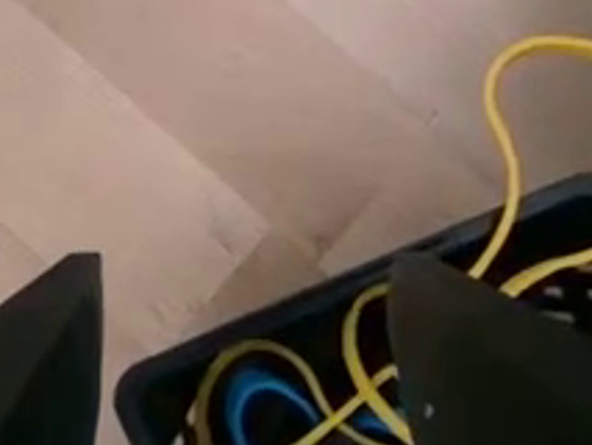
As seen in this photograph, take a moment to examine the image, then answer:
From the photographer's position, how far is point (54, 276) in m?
0.094

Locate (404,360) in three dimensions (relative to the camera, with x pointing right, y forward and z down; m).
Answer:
(0.012, 0.106, 0.015)

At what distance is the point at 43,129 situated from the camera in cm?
23.1

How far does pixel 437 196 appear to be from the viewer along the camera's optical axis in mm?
246

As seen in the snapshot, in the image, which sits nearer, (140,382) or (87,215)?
(140,382)

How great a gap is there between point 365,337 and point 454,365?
0.113 meters

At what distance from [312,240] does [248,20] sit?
0.061 m

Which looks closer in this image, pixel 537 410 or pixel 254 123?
pixel 537 410

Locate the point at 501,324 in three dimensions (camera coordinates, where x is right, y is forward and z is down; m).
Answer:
(0.018, 0.088, 0.009)

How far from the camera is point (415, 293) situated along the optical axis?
0.332 ft

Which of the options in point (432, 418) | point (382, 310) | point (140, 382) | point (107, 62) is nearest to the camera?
point (432, 418)

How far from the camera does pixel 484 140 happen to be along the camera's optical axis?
0.247 metres

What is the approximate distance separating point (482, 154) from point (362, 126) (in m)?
0.032

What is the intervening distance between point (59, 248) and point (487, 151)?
116 millimetres

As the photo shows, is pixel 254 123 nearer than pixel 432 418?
No

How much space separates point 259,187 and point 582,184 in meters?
0.082

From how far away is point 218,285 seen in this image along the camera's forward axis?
0.785 ft

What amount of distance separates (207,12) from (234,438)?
0.356ft

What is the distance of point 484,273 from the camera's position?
197 mm

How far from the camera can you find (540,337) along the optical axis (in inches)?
3.36

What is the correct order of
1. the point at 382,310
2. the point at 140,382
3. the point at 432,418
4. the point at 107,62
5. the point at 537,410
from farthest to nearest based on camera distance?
the point at 107,62 > the point at 382,310 > the point at 140,382 > the point at 432,418 > the point at 537,410

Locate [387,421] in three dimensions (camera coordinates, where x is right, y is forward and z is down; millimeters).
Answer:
(19, 202, 42)

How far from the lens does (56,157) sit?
0.232m
